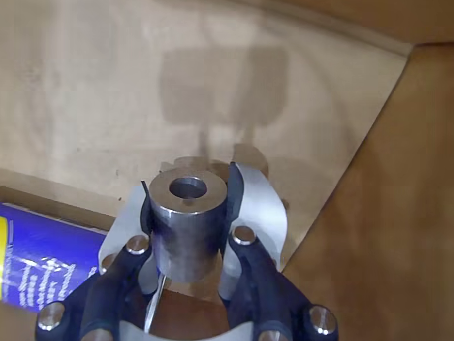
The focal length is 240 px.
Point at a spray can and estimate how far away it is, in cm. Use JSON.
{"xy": [18, 256], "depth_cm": 14.0}
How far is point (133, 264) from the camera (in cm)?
8.4
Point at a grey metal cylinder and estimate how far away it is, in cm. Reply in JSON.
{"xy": [182, 223], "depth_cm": 10.3}
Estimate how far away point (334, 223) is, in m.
0.142
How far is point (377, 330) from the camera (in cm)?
9.0
